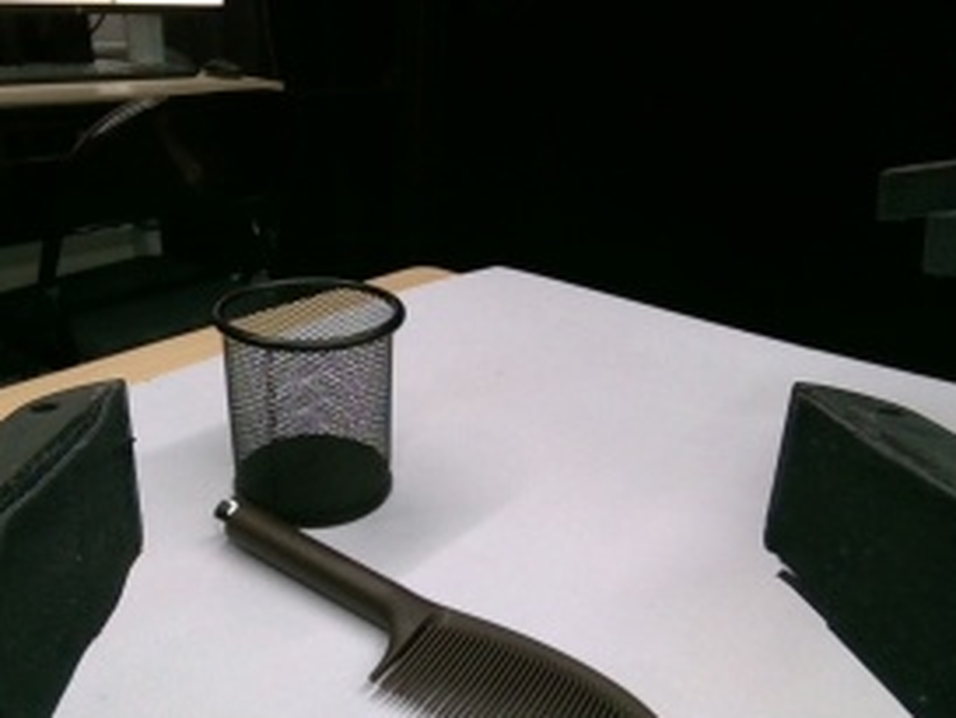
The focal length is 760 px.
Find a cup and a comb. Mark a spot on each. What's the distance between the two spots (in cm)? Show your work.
Cup: at (320, 394), depth ≈ 33.5 cm
Comb: at (463, 674), depth ≈ 27.9 cm
Gap in the image plane ≈ 12.0 cm
Depth gap = 33.5 − 27.9 = 5.6 cm
Total distance = √(gap in the image plane² + depth gap²) = √(12.0² + 5.6²) = 13.2 cm
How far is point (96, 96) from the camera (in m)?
1.199
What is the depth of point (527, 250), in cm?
127.2
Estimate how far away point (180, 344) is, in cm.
61.3
